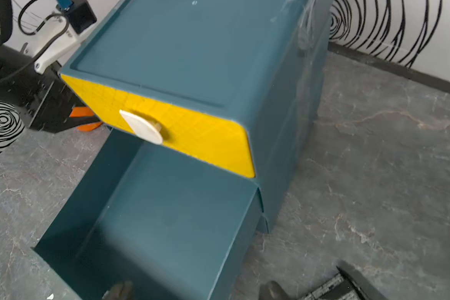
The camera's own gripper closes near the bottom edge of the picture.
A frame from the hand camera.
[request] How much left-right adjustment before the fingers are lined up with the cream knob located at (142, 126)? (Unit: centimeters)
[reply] left by 4.5 cm
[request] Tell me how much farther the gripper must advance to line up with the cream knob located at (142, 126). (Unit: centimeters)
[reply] 13.1 cm
